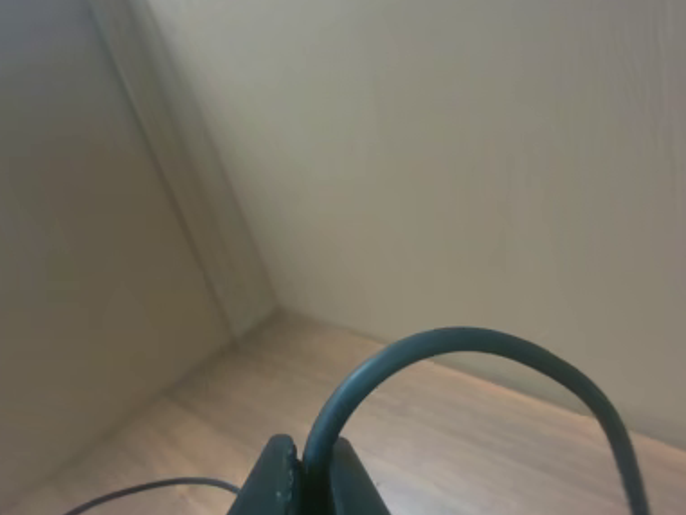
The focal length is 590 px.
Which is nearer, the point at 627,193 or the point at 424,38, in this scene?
the point at 627,193

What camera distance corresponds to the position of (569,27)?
486 mm

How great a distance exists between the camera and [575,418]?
0.701m

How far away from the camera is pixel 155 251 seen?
0.985 meters

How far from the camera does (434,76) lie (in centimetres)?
60.8

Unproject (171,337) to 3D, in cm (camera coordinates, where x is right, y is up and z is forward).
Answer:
(-30.2, -14.1, 101.7)

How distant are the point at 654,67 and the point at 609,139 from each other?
0.237 feet

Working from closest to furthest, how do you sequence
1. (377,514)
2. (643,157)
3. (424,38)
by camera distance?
(377,514), (643,157), (424,38)

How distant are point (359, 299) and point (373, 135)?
1.010 ft

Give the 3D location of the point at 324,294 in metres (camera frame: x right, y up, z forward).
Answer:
(-0.032, -0.064, 1.010)

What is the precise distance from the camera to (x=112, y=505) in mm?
803

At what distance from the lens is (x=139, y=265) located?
38.15 inches

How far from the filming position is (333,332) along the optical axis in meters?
1.026

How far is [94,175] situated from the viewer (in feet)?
2.998

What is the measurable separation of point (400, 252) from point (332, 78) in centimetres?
25.0

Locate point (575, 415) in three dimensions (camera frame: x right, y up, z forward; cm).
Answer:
(27.4, -18.7, 70.7)

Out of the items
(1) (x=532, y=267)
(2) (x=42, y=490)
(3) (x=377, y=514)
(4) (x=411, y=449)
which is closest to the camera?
(3) (x=377, y=514)

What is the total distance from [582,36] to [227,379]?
75.2cm

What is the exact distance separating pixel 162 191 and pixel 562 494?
2.435ft

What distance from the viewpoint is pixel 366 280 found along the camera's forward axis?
896 millimetres

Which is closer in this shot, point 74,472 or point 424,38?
point 424,38

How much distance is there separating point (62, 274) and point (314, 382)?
43.0cm

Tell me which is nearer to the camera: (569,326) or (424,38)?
(424,38)
